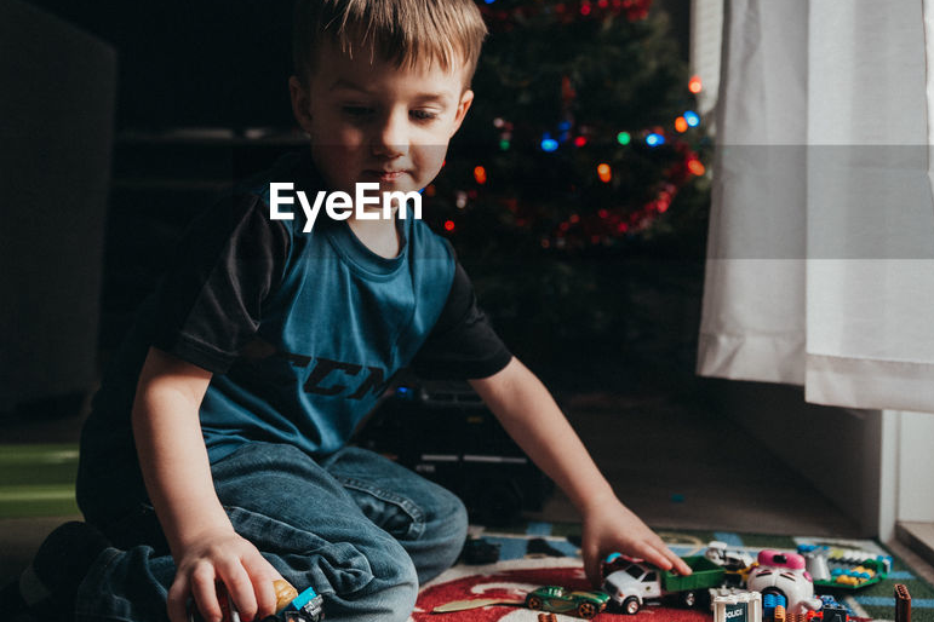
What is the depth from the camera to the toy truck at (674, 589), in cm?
82.0
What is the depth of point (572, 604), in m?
0.800
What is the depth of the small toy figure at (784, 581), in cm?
77.3
